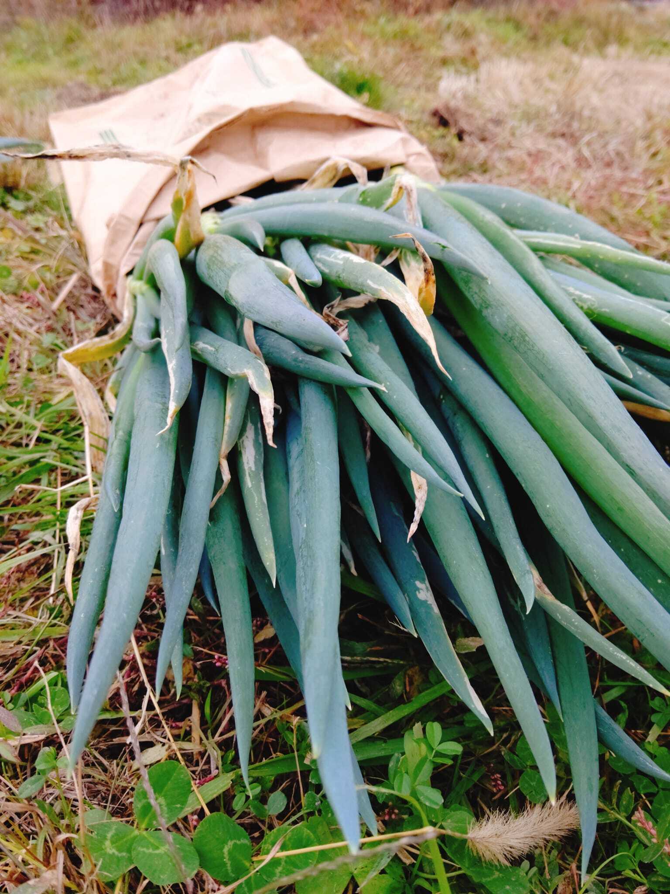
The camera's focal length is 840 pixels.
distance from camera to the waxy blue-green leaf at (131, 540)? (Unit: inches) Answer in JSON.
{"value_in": 18.6}

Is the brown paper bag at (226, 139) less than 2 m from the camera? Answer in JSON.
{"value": true}

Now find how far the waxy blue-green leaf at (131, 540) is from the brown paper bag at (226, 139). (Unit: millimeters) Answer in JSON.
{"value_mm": 548}

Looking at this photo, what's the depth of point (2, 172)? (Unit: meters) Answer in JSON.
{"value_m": 1.162}

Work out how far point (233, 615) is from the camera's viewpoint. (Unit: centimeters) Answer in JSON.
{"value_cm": 50.1}

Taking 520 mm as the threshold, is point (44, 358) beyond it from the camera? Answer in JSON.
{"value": true}

